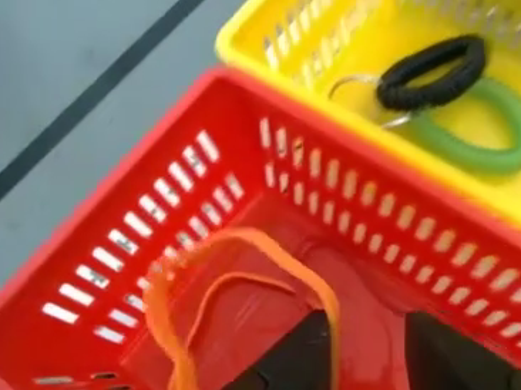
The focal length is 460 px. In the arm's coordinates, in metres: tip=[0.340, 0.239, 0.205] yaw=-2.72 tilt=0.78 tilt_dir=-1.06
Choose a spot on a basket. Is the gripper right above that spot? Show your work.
Basket: pixel (113, 329)
Spot straight below the gripper: (374, 379)
Error right in the picture ≈ -0.092 m
Error up in the picture ≈ 0.016 m
Picture right, in the arm's axes = (cos(yaw), sin(yaw)) = (cos(-2.72), sin(-2.72)) = (-0.912, -0.409)
Picture up, in the arm's axes = (-sin(yaw), cos(yaw)) = (0.409, -0.912)
Move = error right × picture right + error up × picture up = -0.092 × (-0.912, -0.409) + 0.016 × (0.409, -0.912) = (0.090, 0.023) m
Goal = tip + move = (0.340, 0.239) + (0.090, 0.023) = (0.430, 0.262) m
Distance to move = √(0.090² + 0.023²) = 0.093 m
Lined up (within 0.02 m)? 0.093 ≥ 0.02, so no
